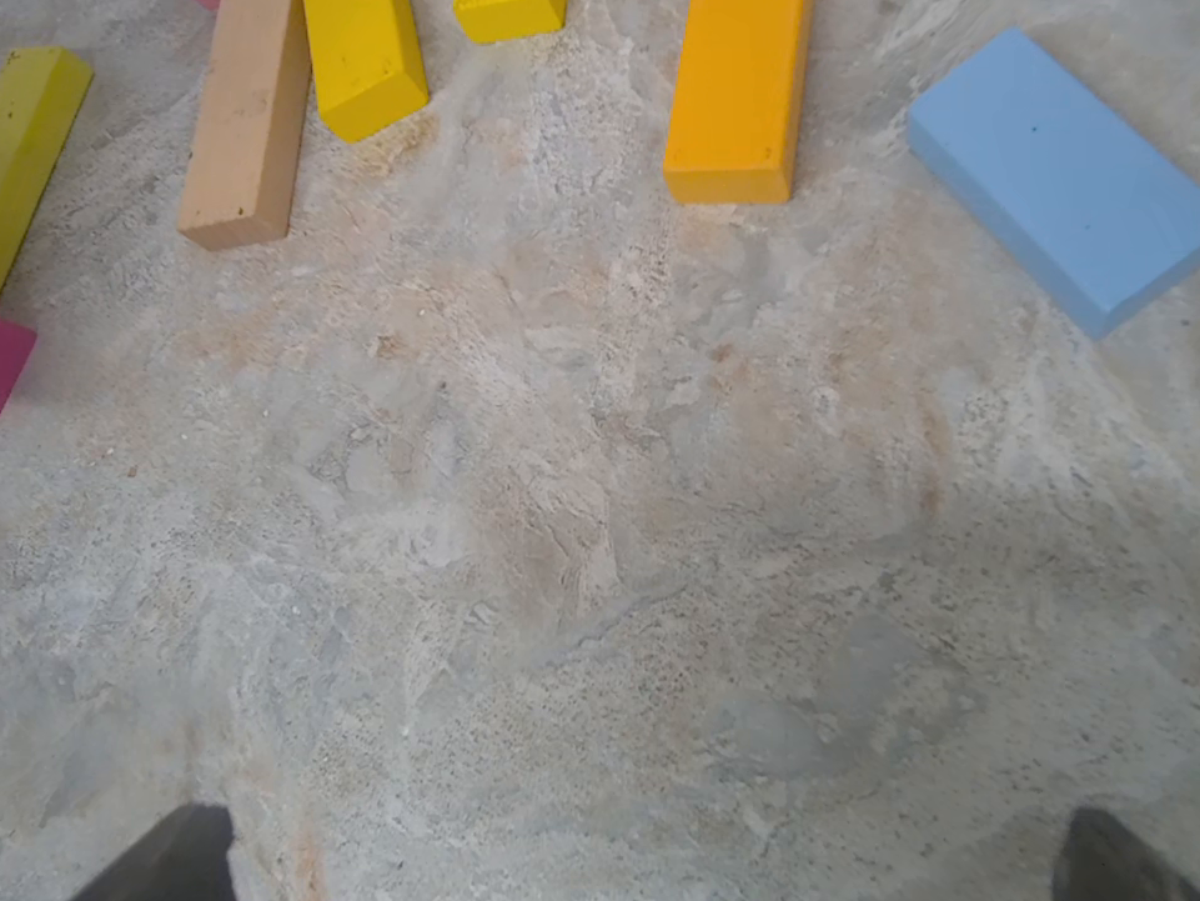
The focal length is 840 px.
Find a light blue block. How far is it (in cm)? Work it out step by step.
Pixel: (1108, 221)
Edge pixels: (954, 70), (1169, 285)
Span in the image = √((1169 - 954)² + (285 - 70)²) = 304 px
Actual span ≈ 6.1 cm
Distance = focal length · actual span / span in the image = 840 · 6.1 / 304 = 16.9 cm
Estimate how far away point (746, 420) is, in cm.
19.3
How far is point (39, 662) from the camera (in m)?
0.237
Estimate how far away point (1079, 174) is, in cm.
17.0
